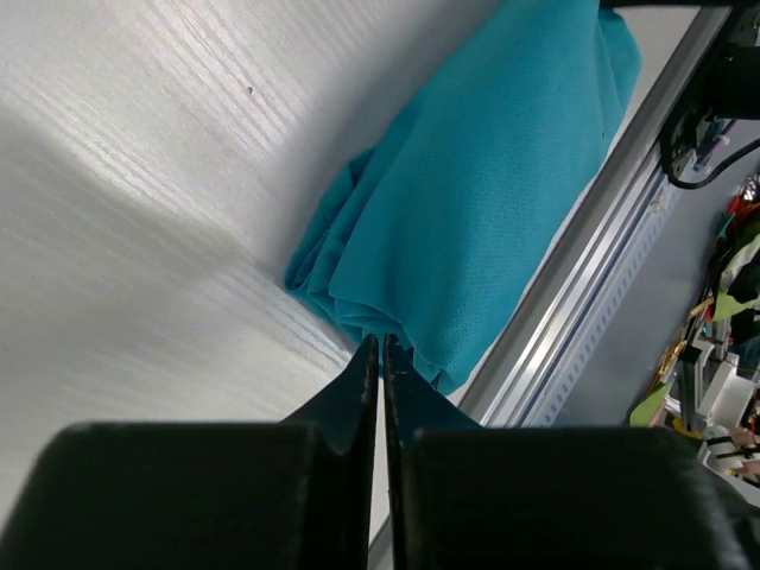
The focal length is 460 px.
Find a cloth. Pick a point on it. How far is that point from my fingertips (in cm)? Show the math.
Where the fingertips would meet: pixel (374, 337), depth ≈ 14.9 cm
Cloth: pixel (429, 236), depth ≈ 16.4 cm
Forward = object depth - fingertip depth = 16.4 - 14.9 = 1.5 cm
Right of the fingertips ≈ 1.9 cm
Down from the fingertips ≈ -3.4 cm
Total distance = sqrt(forward^2 + right^2 + down^2) = sqrt(1.5^2 + 1.9^2 + (-3.4)^2) = 4.2 cm
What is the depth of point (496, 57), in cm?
17.2
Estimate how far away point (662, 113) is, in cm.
39.2
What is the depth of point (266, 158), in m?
0.163
